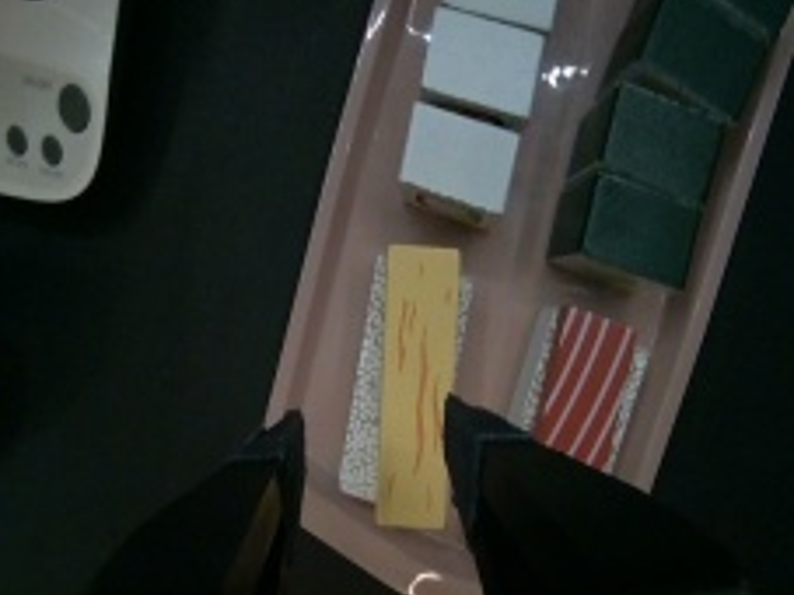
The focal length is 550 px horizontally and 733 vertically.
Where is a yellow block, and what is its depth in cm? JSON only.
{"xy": [414, 379], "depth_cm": 19.9}
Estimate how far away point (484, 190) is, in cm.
18.4
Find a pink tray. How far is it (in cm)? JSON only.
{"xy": [348, 323], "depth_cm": 22.9}
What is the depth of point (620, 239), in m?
0.179
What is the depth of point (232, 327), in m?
0.235
